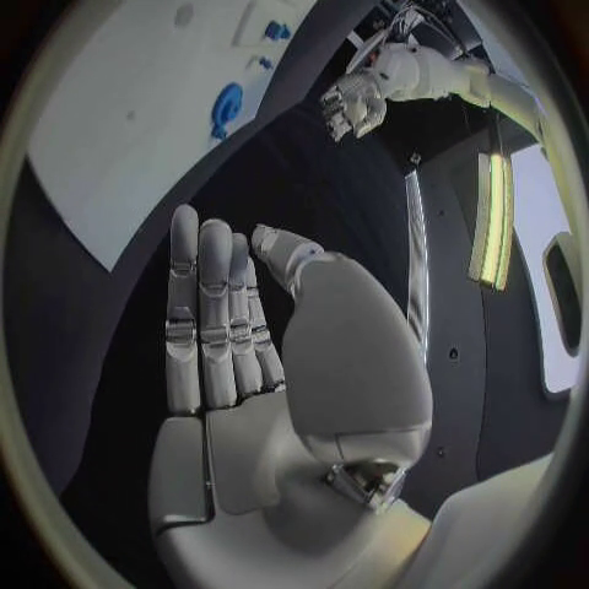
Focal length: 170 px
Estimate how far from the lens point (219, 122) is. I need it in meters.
0.193 m

